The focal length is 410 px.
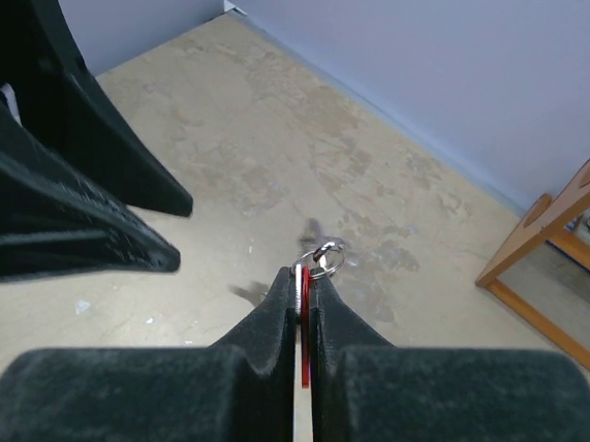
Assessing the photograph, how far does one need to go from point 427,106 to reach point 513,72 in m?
0.150

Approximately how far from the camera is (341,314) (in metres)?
0.097

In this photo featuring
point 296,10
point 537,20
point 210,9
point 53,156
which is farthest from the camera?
point 210,9

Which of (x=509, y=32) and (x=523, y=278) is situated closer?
(x=509, y=32)

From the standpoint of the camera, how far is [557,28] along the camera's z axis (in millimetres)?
458

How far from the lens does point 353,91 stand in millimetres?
726

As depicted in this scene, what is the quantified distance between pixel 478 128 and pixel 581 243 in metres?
0.271

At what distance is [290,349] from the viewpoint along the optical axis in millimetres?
76

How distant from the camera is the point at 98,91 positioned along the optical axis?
18.0 centimetres

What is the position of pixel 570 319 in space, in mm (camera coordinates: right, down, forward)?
(365, 131, 518)

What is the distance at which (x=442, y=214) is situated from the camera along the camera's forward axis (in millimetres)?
595

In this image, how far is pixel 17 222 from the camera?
147 millimetres

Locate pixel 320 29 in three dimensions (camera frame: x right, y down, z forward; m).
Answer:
(0.046, -0.339, 0.722)

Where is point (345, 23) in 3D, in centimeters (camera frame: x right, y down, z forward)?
(8.4, -32.7, 67.4)

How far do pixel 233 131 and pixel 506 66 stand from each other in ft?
1.319

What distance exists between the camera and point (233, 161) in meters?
0.621

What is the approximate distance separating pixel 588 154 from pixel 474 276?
21.4 centimetres

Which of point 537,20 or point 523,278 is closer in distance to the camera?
point 537,20

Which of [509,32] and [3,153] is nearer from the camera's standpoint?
[3,153]

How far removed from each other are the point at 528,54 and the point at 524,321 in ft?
1.112

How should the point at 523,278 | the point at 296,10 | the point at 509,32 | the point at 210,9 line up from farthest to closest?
the point at 210,9, the point at 296,10, the point at 523,278, the point at 509,32

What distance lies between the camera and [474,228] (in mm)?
585

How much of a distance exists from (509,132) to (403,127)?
17.2 centimetres
